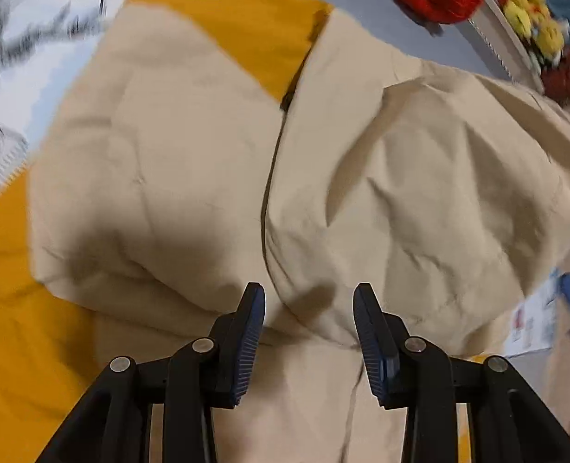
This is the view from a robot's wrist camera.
From where the picture was taken, the point at x=146, y=151 is about 142 millimeters away.
The estimated depth of the point at x=114, y=33 from the camera is 126 millimeters.
Straight-line distance, the point at x=146, y=151 to the point at x=114, y=33: 90 millimeters.
